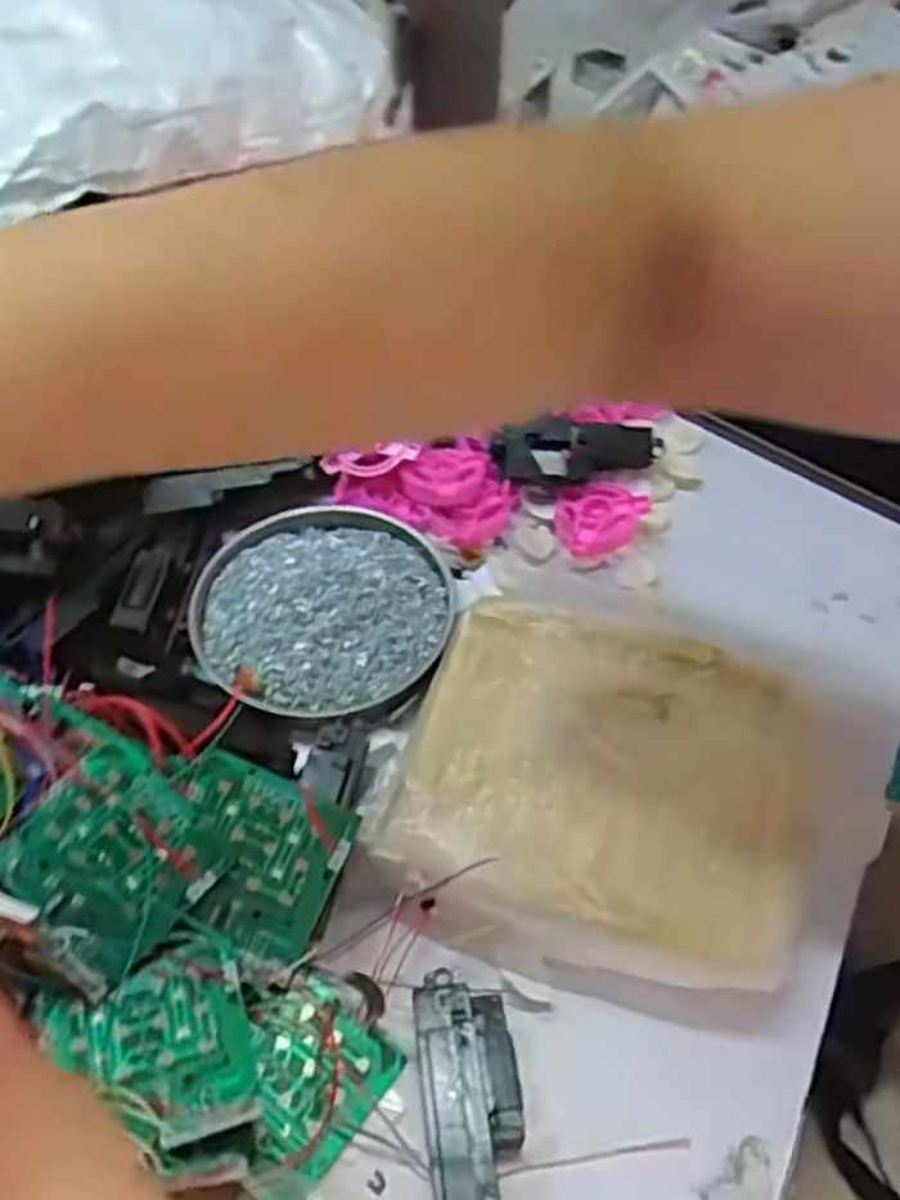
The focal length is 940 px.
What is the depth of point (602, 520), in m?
0.54
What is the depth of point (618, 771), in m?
0.41
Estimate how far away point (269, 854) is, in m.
0.39
